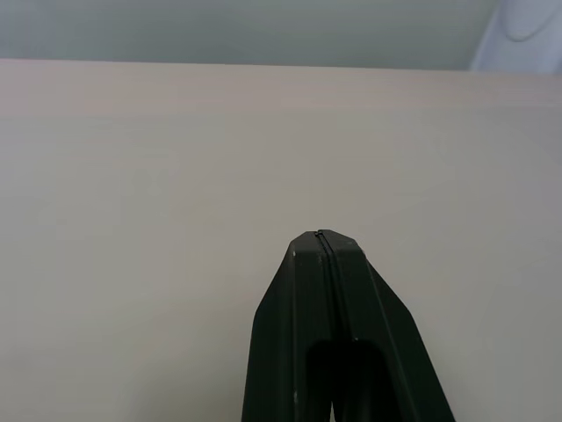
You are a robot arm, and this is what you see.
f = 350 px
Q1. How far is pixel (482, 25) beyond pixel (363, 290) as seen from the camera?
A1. Around 70.1 centimetres.

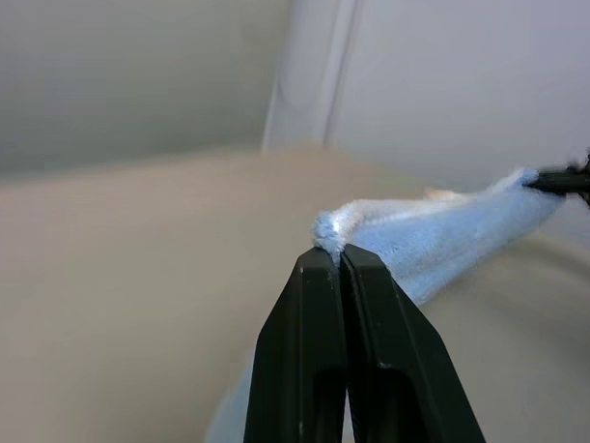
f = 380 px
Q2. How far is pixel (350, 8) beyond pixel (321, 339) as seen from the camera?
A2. Around 85.8 centimetres.

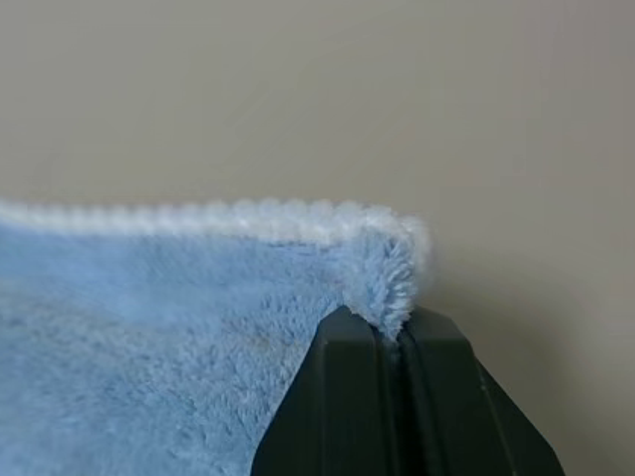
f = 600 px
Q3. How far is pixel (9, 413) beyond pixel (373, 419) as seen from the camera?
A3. Around 3.8 centimetres.

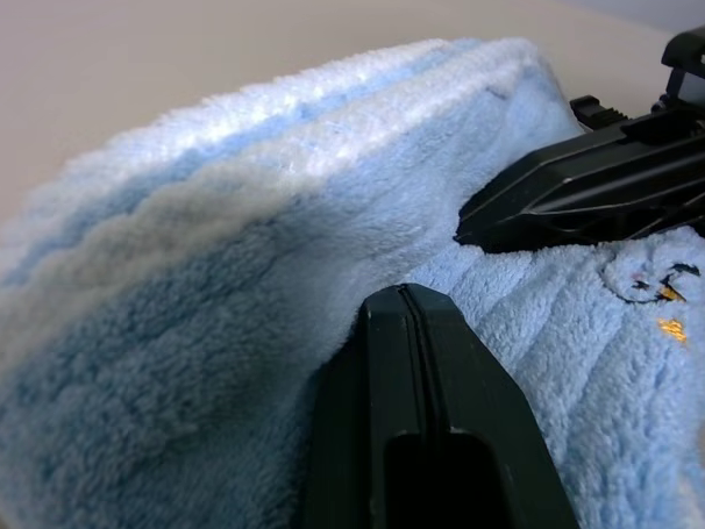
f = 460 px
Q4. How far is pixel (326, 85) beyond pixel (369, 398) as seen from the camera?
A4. Around 3.5 centimetres.

